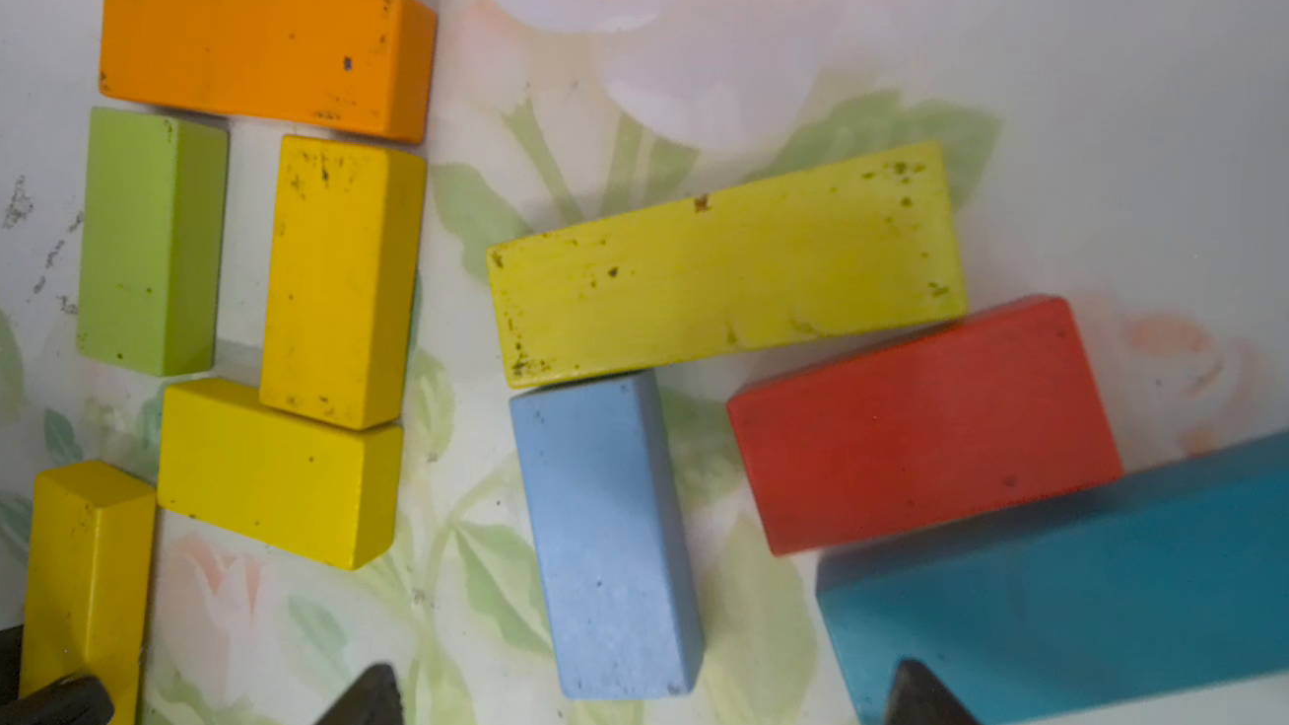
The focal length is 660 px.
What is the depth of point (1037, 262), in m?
0.12
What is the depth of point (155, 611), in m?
0.19
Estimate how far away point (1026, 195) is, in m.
0.12
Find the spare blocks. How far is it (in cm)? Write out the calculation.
Position in the image: (919, 421)
Endpoints: (753, 489), (1095, 381)
Size in the image = sqrt((1095 - 753)**2 + (489 - 381)**2) = 359 px
True size ~ 5.9 cm
Distance from the camera = focal length * true size / size in the image = 660 * 5.9 / 359 = 10.8 cm
